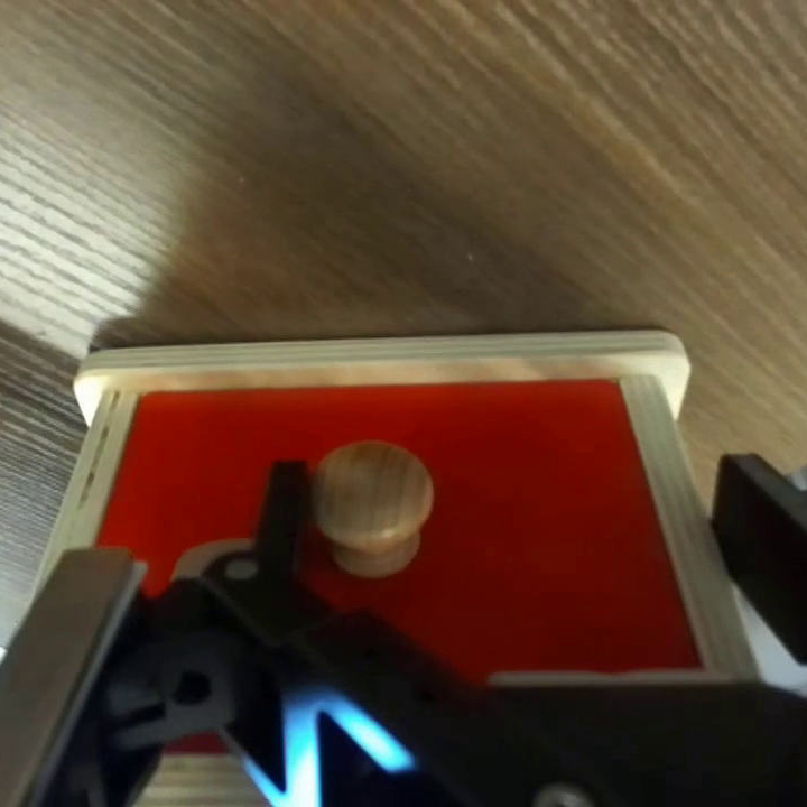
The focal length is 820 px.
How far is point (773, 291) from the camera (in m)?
0.186
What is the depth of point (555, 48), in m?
0.150
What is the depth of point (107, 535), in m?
0.173
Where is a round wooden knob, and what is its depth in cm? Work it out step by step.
Position in the image: (371, 478)
Edge pixels: (373, 442), (373, 576)
Size in the image = 576 - 442 = 134 px
Actual size ≈ 2.6 cm
Distance = focal length * actual size / size in the image = 820 * 2.6 / 134 = 15.9 cm
